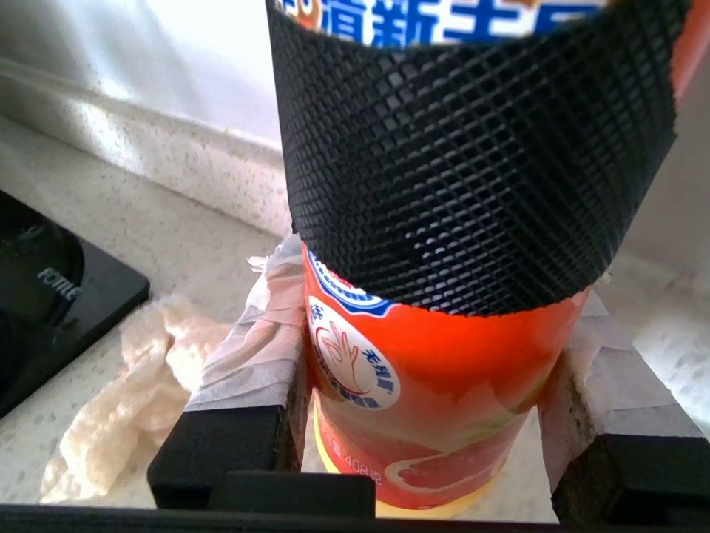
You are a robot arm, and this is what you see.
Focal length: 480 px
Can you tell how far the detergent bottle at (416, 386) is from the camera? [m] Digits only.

0.085

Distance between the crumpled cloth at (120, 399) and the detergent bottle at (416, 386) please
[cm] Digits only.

12.9

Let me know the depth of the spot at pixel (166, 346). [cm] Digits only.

20.0

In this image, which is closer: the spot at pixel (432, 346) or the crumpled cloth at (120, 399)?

spot at pixel (432, 346)

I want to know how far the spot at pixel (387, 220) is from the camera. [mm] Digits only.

65

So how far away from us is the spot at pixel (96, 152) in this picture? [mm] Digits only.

331

